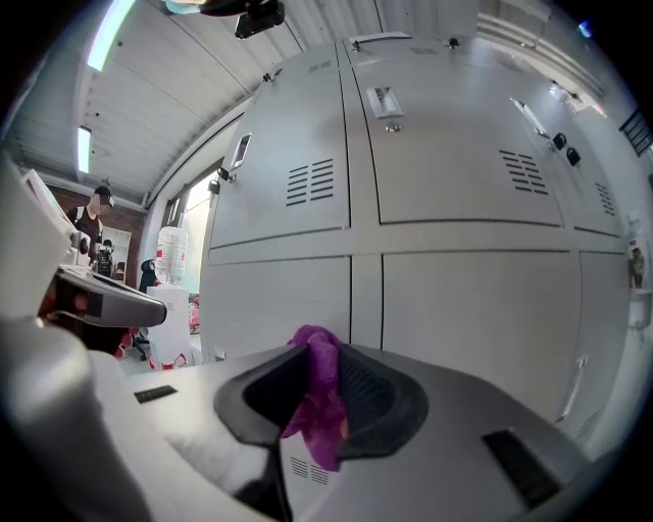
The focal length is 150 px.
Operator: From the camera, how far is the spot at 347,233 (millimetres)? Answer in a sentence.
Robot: Along the camera's viewing axis, the spot at 347,233 is 157 millimetres out.
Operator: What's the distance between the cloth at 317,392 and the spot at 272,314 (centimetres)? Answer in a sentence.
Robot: Going straight from the cloth at 317,392 to the spot at 272,314 covers 10 centimetres.
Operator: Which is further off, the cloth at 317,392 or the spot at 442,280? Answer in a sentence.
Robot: Comparing the spot at 442,280 and the cloth at 317,392, the more distant object is the spot at 442,280.
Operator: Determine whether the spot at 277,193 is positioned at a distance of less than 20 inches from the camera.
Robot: Yes
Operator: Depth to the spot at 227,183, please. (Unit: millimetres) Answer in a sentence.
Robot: Along the camera's viewing axis, the spot at 227,183 is 257 millimetres out.
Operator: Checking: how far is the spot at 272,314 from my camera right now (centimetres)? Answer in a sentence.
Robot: The z-distance from the camera to the spot at 272,314 is 18 centimetres.
